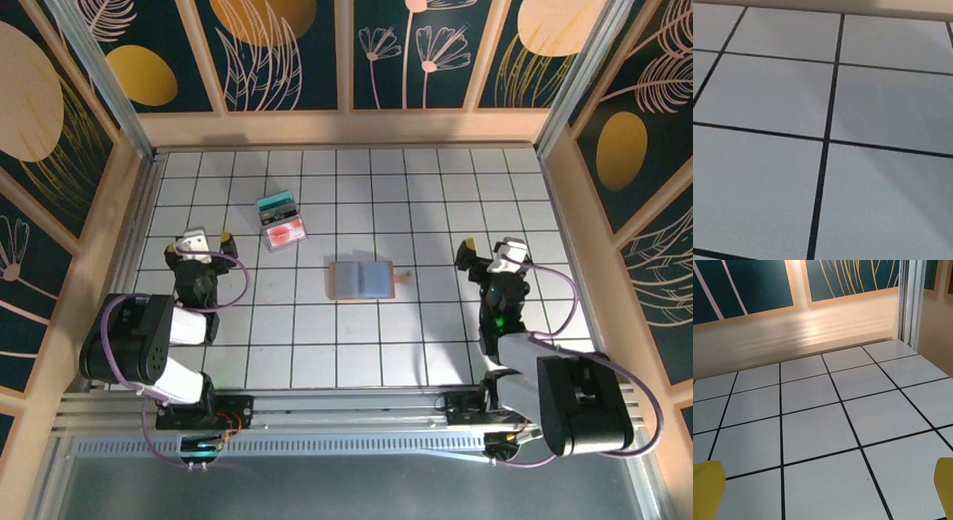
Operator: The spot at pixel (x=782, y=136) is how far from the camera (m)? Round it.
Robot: around 0.30 m
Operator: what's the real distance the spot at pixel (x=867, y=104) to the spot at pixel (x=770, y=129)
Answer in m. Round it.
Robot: around 0.08 m
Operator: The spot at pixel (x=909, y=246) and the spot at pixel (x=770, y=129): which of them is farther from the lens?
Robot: the spot at pixel (x=770, y=129)
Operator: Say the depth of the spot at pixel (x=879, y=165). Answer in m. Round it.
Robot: around 0.29 m
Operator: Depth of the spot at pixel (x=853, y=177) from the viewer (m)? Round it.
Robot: around 0.28 m
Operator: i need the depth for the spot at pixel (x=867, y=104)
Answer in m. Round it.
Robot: around 0.34 m
